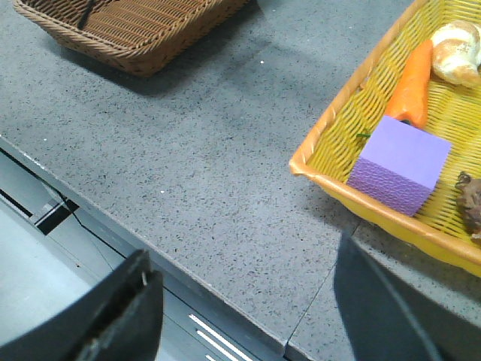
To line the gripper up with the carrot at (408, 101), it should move 17 cm to the right and 0 cm up.
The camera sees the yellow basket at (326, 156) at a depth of 33 cm.
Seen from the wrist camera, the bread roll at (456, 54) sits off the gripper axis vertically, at 5 cm up.
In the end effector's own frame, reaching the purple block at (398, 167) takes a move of 12 cm to the right, 3 cm down and 18 cm forward.
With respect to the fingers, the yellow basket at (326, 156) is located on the right.
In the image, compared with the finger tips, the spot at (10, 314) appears lower.
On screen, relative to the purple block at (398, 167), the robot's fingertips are lower.
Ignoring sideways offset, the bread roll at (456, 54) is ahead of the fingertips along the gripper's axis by 34 cm.
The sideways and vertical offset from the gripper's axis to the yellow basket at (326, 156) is 7 cm to the right and 3 cm down.
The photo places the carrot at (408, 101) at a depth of 38 cm.
